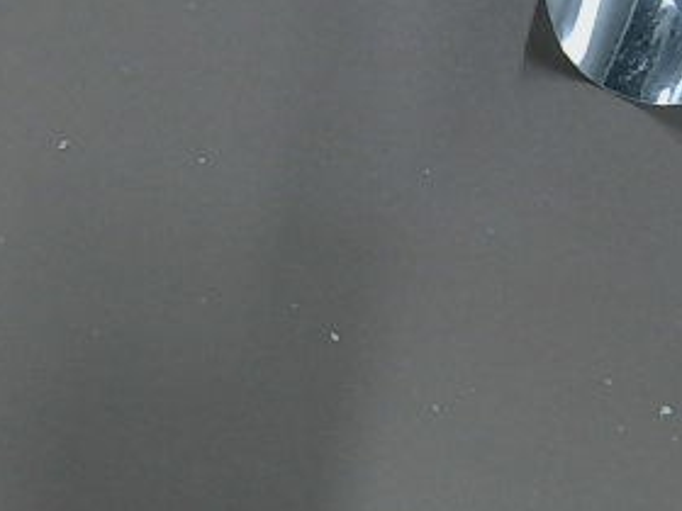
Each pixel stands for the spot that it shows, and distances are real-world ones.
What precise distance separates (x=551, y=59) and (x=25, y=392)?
0.193 m

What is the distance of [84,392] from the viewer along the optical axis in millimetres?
352

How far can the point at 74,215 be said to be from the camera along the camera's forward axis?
14.07 inches

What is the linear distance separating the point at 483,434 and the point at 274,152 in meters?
0.109

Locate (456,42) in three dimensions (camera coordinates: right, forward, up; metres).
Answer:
(0.036, 0.353, 0.067)

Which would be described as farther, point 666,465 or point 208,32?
point 208,32

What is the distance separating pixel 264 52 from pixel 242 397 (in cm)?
10.8

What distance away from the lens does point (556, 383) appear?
34.2 cm

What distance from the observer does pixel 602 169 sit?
347 mm

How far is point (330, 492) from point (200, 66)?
139 millimetres

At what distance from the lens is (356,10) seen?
1.170ft

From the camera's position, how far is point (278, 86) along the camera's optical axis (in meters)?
0.356

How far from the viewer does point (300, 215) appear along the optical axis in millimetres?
352

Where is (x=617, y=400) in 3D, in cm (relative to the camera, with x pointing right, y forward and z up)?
(8.5, 34.0, -4.5)

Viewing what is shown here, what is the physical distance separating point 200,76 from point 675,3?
0.147 m

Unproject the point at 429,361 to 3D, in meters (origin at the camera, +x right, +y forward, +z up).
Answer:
(0.027, 0.345, -0.033)

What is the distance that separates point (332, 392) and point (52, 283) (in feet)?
0.306

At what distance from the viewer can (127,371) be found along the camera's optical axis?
0.352 metres

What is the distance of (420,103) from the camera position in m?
0.353
